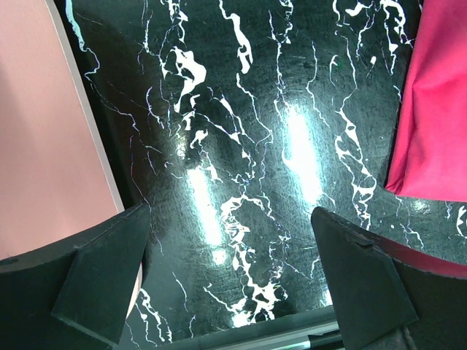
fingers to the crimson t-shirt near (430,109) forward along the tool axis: 15 centimetres
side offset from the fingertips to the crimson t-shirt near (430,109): 19 centimetres right
